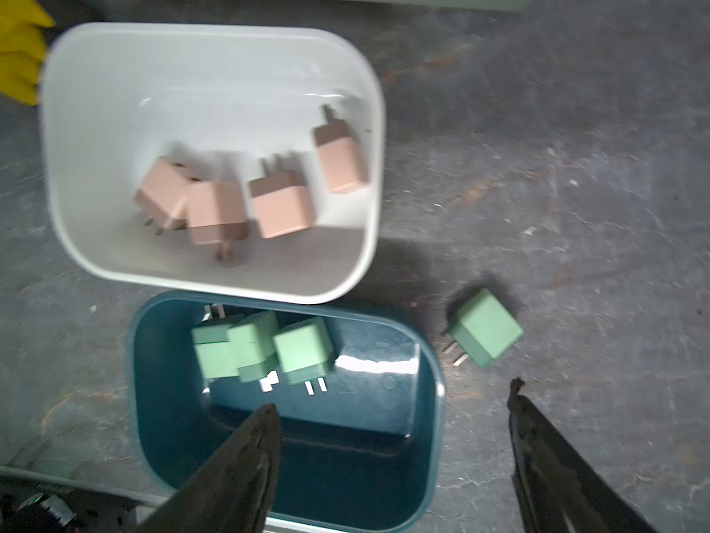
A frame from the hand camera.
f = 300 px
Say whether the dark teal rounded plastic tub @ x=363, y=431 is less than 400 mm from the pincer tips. Yes.
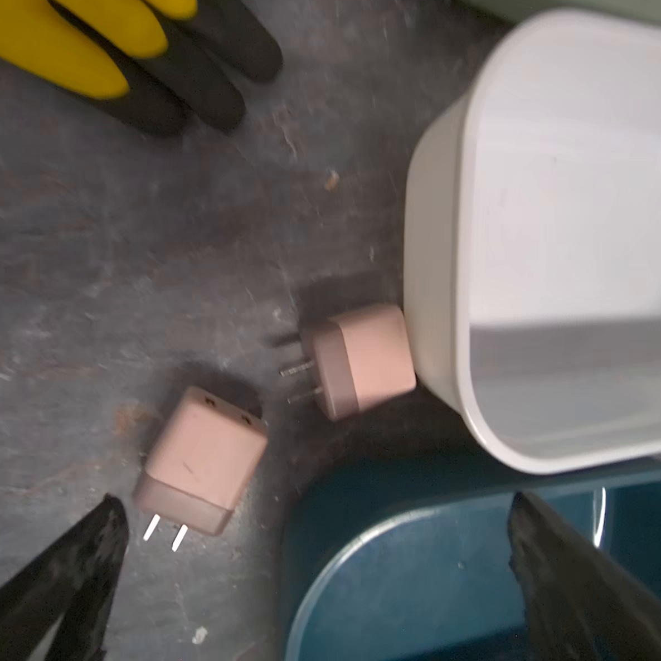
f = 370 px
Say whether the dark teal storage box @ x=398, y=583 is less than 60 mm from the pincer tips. No.
